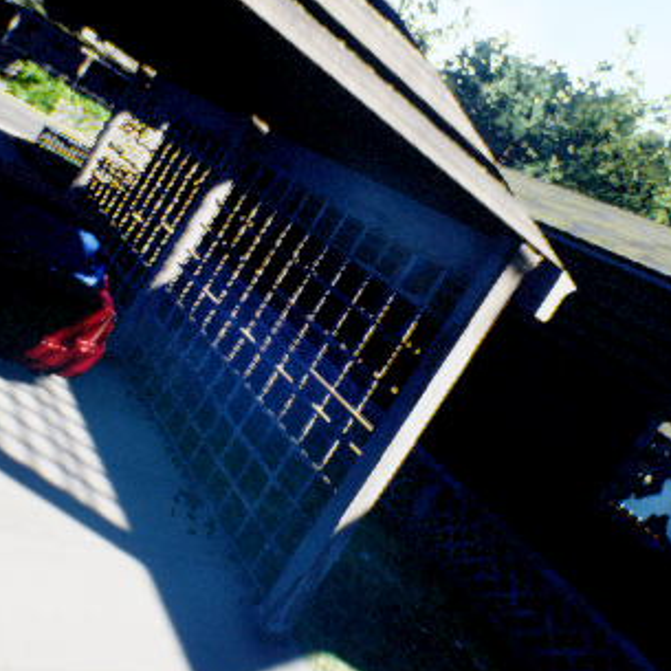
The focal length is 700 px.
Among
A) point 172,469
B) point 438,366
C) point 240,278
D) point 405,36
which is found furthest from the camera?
point 240,278

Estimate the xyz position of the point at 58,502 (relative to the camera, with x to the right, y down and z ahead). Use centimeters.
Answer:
(-223, 132, 575)

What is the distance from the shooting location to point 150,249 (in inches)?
733

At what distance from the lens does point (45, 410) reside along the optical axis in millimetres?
7019

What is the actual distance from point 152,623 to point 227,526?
192 centimetres

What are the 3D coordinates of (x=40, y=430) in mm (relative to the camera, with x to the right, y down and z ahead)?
(-2747, 860, 6619)

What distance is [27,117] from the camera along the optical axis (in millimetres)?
30509

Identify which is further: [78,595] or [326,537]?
[326,537]

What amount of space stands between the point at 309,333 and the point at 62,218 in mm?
6047

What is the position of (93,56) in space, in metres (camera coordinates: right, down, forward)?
(-16.60, -19.29, 46.98)

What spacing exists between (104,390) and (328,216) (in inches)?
265

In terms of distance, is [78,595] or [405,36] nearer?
[405,36]

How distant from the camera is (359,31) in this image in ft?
12.0

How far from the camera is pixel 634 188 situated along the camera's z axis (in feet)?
196

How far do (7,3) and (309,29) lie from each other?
53872 millimetres

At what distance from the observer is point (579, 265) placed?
9.51m

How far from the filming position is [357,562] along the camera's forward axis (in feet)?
27.0

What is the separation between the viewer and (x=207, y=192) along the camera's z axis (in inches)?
354

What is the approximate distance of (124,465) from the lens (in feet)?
22.9

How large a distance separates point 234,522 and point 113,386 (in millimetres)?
2590

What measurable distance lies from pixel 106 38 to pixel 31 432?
766 cm

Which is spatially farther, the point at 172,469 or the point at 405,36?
the point at 172,469

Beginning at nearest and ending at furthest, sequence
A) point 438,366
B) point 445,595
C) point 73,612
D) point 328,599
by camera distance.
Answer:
point 73,612 < point 438,366 < point 328,599 < point 445,595
